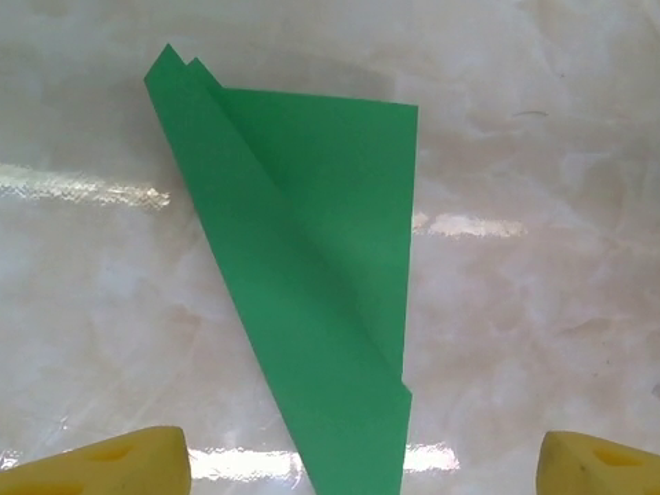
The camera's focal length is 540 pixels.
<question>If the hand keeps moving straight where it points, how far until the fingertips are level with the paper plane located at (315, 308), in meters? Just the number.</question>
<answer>0.080</answer>
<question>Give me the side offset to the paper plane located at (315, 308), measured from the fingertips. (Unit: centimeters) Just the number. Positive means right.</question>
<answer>-1.6</answer>
